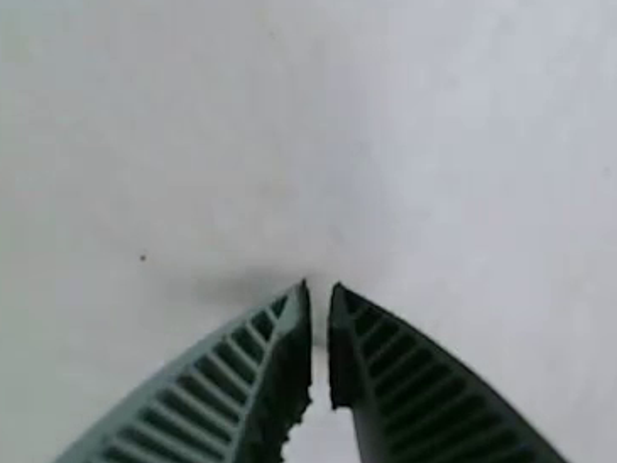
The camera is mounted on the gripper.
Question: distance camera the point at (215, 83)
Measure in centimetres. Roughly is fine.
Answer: 12 centimetres

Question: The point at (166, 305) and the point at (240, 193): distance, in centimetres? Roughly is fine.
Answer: 2 centimetres

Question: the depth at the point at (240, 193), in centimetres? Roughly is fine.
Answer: 13 centimetres

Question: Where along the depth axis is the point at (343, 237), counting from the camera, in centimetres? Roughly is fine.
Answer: 13 centimetres

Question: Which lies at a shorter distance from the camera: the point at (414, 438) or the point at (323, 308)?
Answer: the point at (414, 438)

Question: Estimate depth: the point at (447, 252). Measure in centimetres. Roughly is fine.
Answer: 13 centimetres

